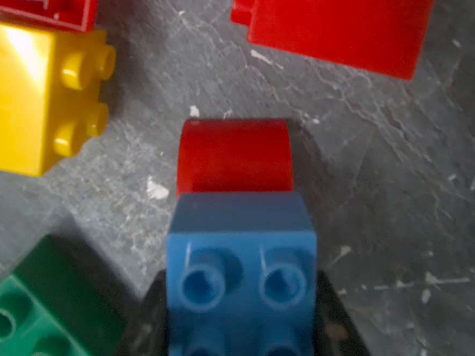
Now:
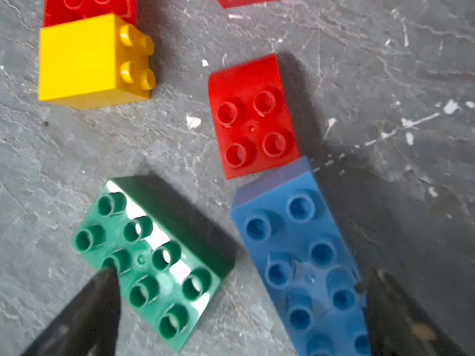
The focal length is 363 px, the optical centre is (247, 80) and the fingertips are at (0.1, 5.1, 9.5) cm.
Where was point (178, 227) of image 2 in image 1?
[105, 344]
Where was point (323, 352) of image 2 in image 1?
out of view
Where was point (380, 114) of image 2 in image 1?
[406, 259]
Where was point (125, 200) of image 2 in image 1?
[34, 311]
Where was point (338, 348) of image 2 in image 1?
out of view
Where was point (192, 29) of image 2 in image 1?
[186, 50]
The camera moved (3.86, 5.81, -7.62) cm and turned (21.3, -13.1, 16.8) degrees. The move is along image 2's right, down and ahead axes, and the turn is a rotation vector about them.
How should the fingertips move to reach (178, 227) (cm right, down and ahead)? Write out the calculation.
In image 1: (105, 344)
Lens distortion: small
Corrected for the turn = (105, 344) rotated by (-21.3, 13.1, -16.8) degrees = (289, 657)
Parallax in y = 657 − 227 = 430 px
Pixels from centre = 657 − 80 = 577 px
Depth = (focal length × move down − pixels from centre × move ahead) ÷ parallax = (363 × 5.81 − 577 × (-7.62)) ÷ 430 = (2109.03 − (-4396.74)) ÷ 430 = 6505.77 ÷ 430 = 15.1 cm
Right of the camera ≈ -2.9 cm
Down from the camera ≈ 5.7 cm
Offset = (right, down, depth) − fingertips = (-2.9, 5.7, 15.1) − (0.1, 5.1, 9.5) = (-3.0, 0.6, 5.6) cm
Would closing now pinch that exact spot? no
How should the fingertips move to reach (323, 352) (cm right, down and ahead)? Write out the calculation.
In image 1: out of view, so can't triangulate
Depth by eye ≈ 12.2 cm
Right of the camera ≈ 2.6 cm
Down from the camera ≈ 8.5 cm
Offset = (right, down, depth) − fingertips = (2.6, 8.5, 12.2) − (0.1, 5.1, 9.5) = (2.5, 3.4, 2.7) cm
Would closing now pinch that exact spot? no
